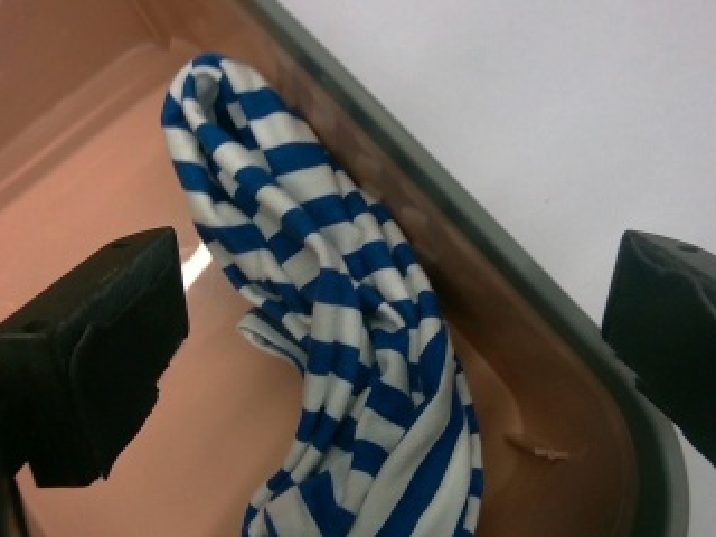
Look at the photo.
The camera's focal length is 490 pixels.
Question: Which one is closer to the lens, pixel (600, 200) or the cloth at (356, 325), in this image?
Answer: The cloth at (356, 325).

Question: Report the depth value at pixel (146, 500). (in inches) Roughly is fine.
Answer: 7in.

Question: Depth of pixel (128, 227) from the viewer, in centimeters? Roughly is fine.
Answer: 21cm.

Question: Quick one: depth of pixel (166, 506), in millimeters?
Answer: 186mm.

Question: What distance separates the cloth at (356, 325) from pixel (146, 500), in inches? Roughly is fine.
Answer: 5in.

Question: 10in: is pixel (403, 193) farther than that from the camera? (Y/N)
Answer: N.

